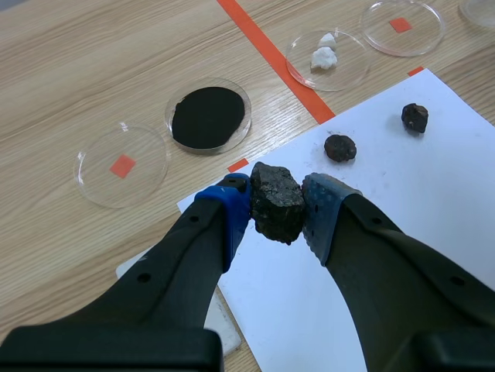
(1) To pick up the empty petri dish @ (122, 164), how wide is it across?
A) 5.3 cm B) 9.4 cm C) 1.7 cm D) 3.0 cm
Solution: B
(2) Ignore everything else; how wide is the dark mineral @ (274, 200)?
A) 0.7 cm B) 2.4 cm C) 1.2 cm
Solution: B
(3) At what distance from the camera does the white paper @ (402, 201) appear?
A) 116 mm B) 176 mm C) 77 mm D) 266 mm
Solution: D
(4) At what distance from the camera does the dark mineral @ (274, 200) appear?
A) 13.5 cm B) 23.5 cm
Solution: A
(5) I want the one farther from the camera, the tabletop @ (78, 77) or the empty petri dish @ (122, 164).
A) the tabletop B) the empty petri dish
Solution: A
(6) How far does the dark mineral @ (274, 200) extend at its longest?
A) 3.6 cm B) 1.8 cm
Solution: A
